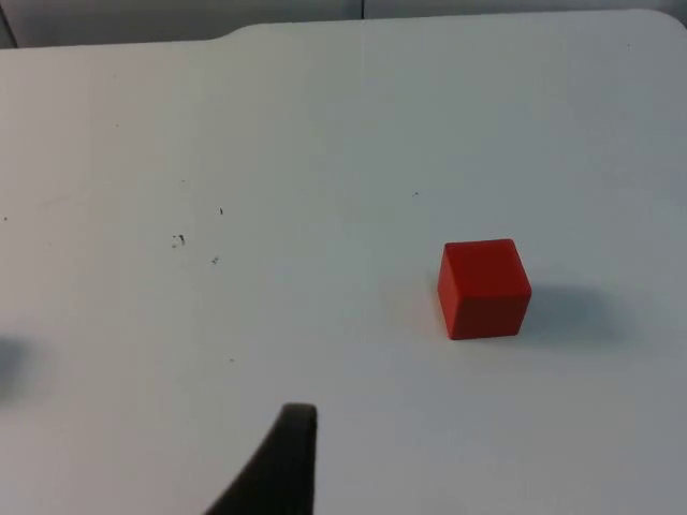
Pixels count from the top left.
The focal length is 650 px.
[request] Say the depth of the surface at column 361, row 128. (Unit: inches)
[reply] approximately 24.8 in
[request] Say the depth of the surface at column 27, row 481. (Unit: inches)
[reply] approximately 15.9 in
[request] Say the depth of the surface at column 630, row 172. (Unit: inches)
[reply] approximately 23.2 in
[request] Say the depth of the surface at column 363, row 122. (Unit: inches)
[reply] approximately 25.0 in
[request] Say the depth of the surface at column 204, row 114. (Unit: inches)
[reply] approximately 25.4 in
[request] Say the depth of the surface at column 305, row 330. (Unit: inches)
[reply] approximately 18.7 in
